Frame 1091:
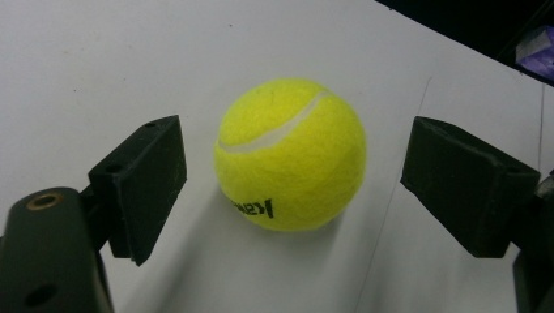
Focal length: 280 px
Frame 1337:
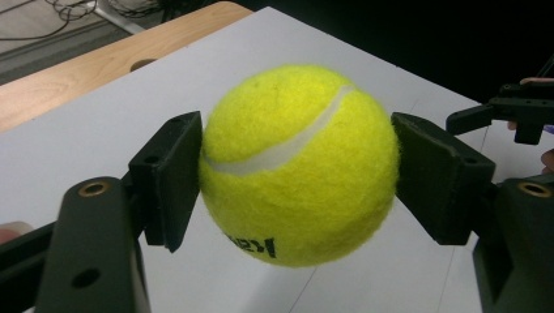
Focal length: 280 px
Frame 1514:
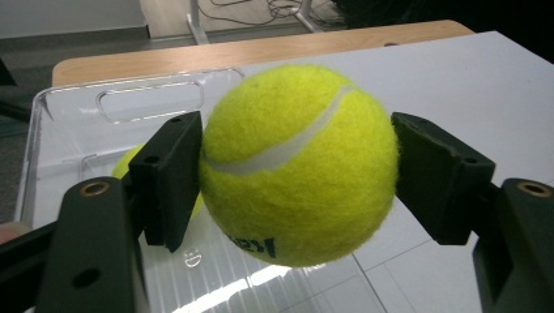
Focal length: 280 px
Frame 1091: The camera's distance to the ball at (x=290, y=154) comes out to 0.097 m.
